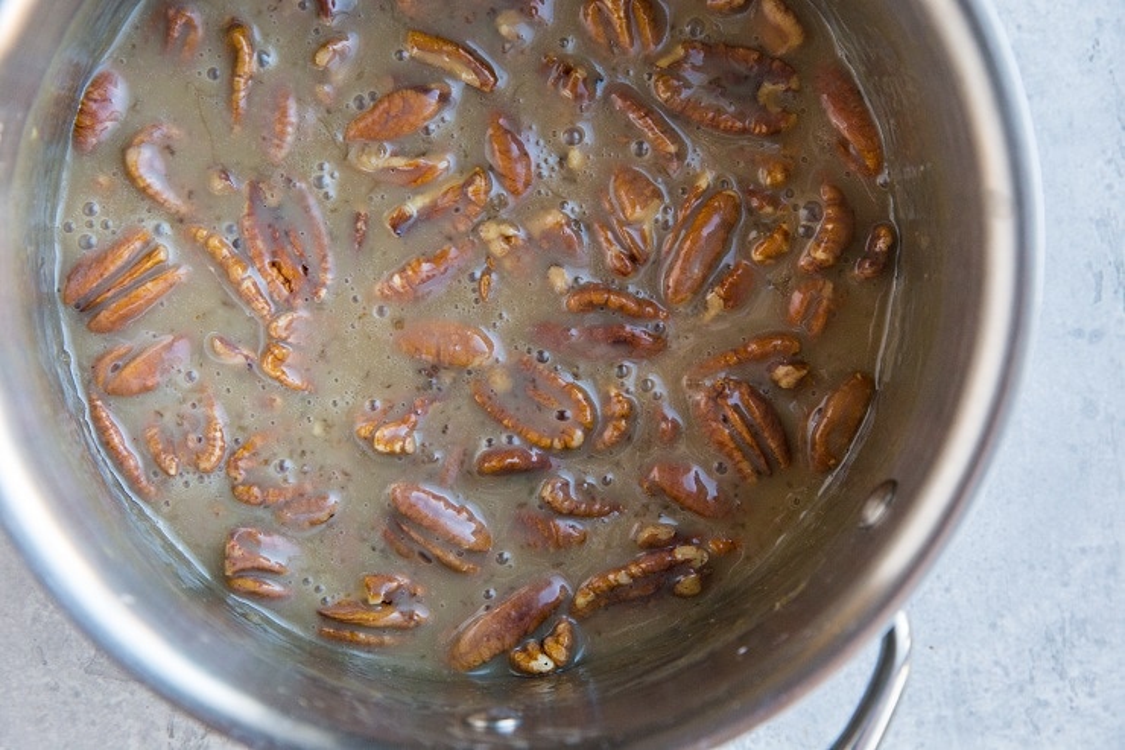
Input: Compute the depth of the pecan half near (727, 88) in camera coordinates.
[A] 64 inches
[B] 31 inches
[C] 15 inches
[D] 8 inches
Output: [C] 15 inches
